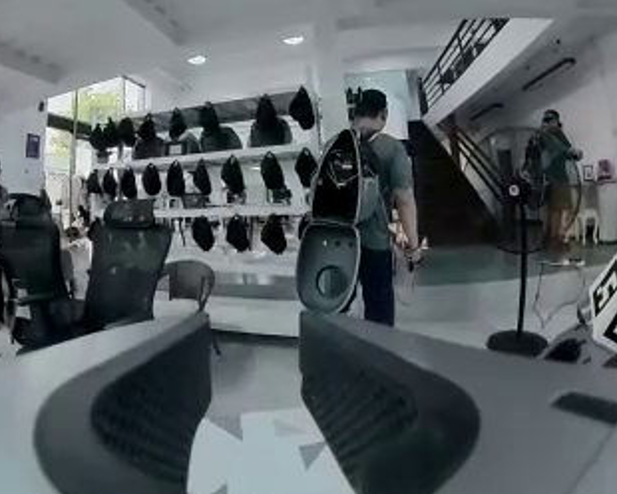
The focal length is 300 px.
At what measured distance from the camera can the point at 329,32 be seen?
2.13m

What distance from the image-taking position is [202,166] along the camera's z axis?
6.418 feet

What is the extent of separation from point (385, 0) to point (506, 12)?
3.754 feet

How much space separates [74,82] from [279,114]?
9.264 ft

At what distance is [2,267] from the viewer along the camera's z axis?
1.10 meters

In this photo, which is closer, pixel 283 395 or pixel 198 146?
pixel 283 395

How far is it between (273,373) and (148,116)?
2.06m

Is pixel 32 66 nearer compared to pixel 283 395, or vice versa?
pixel 283 395

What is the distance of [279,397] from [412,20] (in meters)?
3.01

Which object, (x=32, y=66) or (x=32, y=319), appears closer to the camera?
(x=32, y=319)

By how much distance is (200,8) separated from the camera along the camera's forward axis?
6.492 ft

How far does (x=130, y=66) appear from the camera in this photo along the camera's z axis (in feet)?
8.12

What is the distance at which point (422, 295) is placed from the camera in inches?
110.77

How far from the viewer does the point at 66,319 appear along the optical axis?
4.044 ft

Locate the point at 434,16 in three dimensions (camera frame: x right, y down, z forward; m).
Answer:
(1.201, -1.891, 2.081)

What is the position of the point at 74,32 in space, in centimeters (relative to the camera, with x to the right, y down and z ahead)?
(-223.1, -198.2, 183.6)

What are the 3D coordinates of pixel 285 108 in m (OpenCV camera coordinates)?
(-0.140, -0.966, 1.955)

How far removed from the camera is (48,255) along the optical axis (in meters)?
1.12

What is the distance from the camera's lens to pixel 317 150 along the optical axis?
1.92m

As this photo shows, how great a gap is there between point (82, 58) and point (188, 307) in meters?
3.08

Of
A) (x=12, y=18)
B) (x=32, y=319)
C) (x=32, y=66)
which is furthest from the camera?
(x=32, y=66)

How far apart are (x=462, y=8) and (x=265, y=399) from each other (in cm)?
327.7

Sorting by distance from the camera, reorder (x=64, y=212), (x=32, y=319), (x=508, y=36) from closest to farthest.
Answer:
1. (x=32, y=319)
2. (x=508, y=36)
3. (x=64, y=212)
